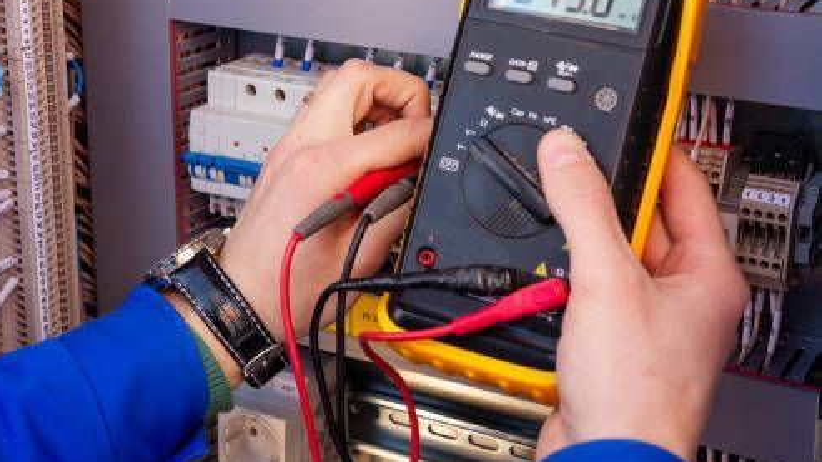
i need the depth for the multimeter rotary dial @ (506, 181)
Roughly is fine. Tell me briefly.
About 75 centimetres from the camera.
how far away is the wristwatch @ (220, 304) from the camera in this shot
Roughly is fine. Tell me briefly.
I'd say 79 centimetres.
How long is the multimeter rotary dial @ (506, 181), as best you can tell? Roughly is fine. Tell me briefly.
Around 4 centimetres, longest side.
